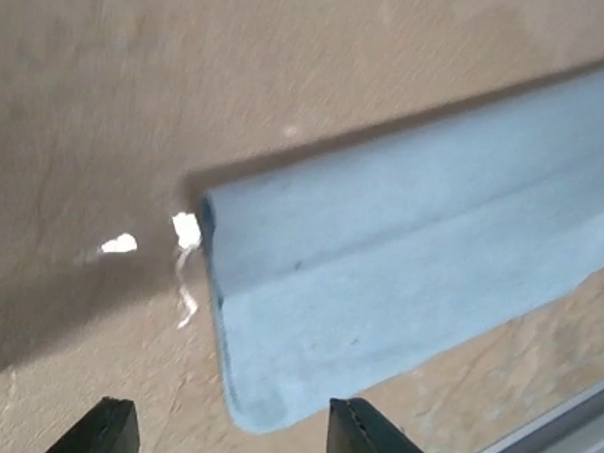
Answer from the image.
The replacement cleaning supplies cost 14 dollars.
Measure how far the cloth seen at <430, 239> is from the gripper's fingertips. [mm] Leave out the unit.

77

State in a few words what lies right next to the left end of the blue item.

A small white scrap

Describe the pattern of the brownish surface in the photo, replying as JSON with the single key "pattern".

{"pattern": "mottled with darker veins"}

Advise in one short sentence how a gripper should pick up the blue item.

Pinch a fold of the fabric between the jaws and lift it gently.

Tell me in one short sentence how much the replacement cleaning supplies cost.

The replacement cleaning supplies cost 14 dollars.

